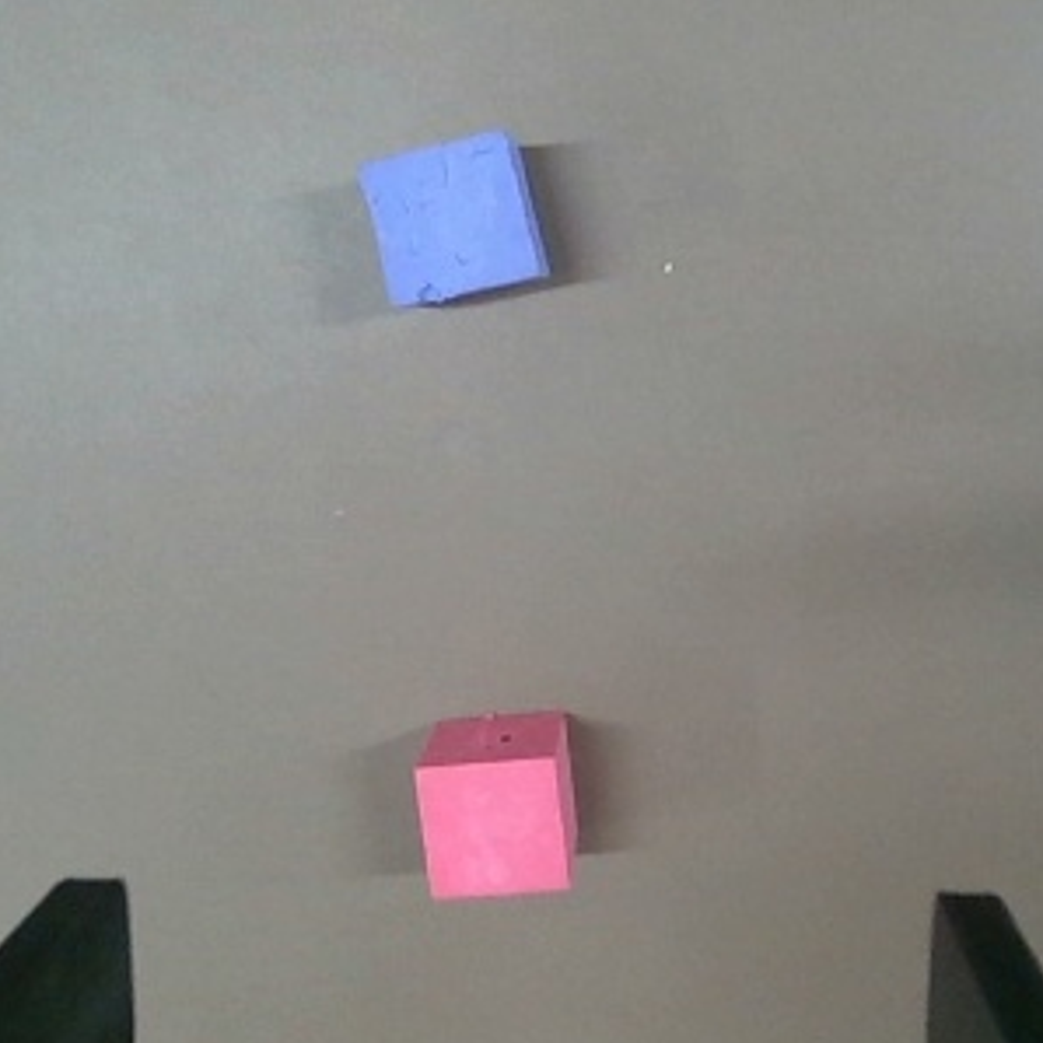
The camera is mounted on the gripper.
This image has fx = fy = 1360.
What's the distance between the red-pink block at (495,799) and the purple-blue cube at (449,204)? -> 9.8 inches
Is the red-pink block's width under 4 inches? -> yep
how wide the purple-blue cube is? -> 2.5 inches
